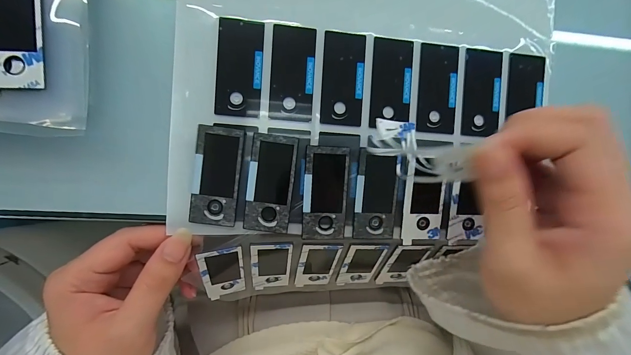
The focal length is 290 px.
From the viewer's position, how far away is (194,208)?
0.583 ft

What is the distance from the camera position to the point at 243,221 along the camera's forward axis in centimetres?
18.1

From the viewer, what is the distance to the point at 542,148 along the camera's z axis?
132mm

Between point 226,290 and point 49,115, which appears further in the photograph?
point 226,290

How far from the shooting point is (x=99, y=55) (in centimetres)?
17.2

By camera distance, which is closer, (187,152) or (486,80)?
(187,152)

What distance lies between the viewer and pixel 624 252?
11.8 centimetres

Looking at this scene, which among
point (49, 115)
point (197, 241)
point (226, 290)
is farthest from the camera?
point (226, 290)

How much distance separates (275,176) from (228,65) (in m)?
0.075

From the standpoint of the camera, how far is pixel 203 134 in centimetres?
17.5

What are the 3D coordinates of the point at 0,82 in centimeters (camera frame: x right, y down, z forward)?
(-15.2, -4.6, 14.1)

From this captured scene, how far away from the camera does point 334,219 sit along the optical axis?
187 mm

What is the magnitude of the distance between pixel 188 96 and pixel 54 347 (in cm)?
15.7

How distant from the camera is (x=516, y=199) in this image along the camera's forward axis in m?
0.137

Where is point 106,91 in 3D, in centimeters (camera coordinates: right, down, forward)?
(-12.8, -5.2, 17.8)

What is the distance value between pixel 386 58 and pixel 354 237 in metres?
0.120

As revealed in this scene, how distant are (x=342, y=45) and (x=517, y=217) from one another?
0.140 metres

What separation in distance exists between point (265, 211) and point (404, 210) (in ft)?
0.296

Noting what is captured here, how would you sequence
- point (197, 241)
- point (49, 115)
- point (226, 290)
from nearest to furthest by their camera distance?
point (49, 115) → point (197, 241) → point (226, 290)

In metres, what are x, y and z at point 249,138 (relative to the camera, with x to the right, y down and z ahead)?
(-0.040, -0.024, 0.177)

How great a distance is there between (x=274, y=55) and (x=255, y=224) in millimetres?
106

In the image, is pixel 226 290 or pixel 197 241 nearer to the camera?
pixel 197 241

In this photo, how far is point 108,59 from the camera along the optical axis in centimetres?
17.9
